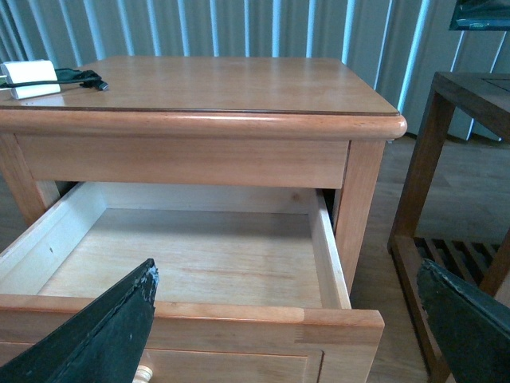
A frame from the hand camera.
The drawer located at [229, 307] lies roughly 14.6 centimetres from the fingertips.
